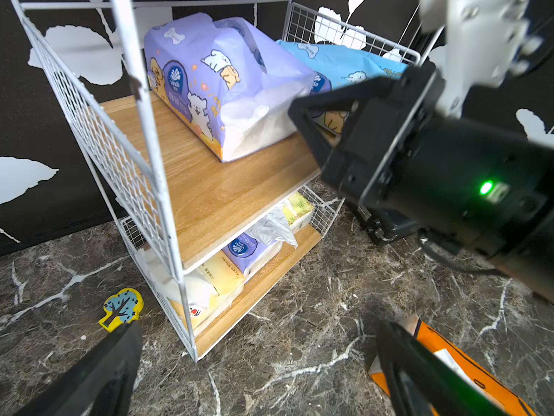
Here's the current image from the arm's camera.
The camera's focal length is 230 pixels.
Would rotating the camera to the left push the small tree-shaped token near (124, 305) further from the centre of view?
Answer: no
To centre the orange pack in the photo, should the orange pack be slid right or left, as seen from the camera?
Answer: left
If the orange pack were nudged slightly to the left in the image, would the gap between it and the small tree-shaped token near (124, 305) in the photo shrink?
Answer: yes
